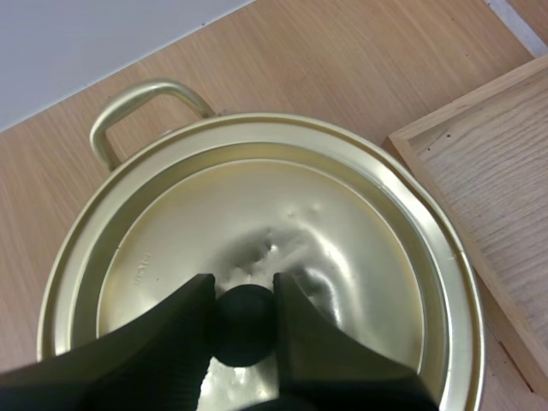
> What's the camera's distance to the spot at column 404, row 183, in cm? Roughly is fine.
about 13cm
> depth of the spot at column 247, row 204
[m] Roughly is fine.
about 0.14m
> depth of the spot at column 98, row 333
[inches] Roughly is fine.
about 5in
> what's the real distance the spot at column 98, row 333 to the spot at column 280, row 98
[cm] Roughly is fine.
about 17cm
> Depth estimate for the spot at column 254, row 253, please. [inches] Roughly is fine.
about 6in
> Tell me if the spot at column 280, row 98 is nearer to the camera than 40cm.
yes
